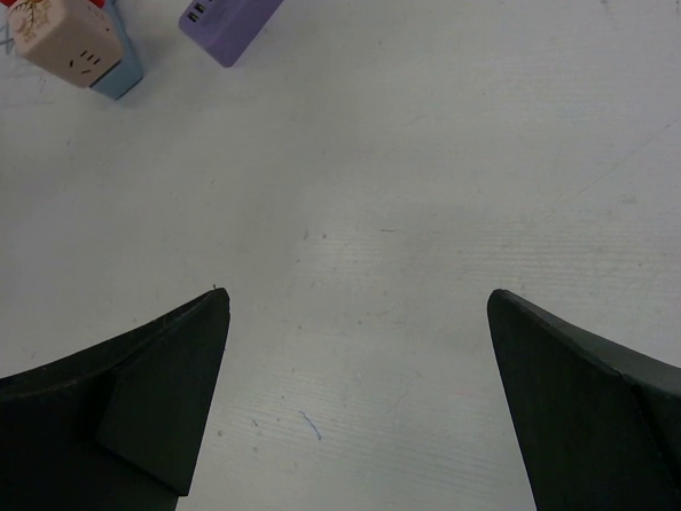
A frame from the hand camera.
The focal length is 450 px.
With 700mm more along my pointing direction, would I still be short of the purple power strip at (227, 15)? no
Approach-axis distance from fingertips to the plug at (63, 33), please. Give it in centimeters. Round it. That'd be 27cm.
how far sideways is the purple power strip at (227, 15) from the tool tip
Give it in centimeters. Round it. Looks like 11cm to the left.
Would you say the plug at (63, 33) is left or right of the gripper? It's left for the plug at (63, 33).
